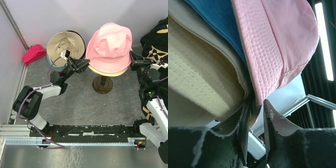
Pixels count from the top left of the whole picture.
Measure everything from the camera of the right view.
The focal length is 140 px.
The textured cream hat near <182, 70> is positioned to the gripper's left.
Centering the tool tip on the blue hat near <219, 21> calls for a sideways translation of 0.03 meters to the left.
